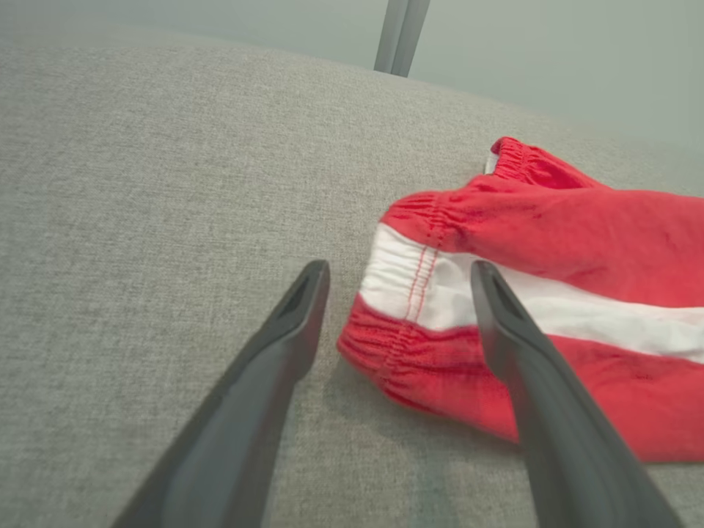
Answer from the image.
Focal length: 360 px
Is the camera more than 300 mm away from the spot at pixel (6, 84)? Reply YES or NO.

NO

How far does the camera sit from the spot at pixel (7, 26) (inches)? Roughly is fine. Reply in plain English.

From the lens, the spot at pixel (7, 26) is about 10 in away.

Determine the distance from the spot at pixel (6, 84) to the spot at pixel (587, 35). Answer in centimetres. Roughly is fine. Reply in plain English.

A straight line from the spot at pixel (6, 84) to the spot at pixel (587, 35) would be 81 cm long.

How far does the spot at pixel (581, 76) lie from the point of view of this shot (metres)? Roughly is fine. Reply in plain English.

Seen from the camera, the spot at pixel (581, 76) lies at a depth of 0.65 m.

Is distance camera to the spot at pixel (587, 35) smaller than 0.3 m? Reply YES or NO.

NO

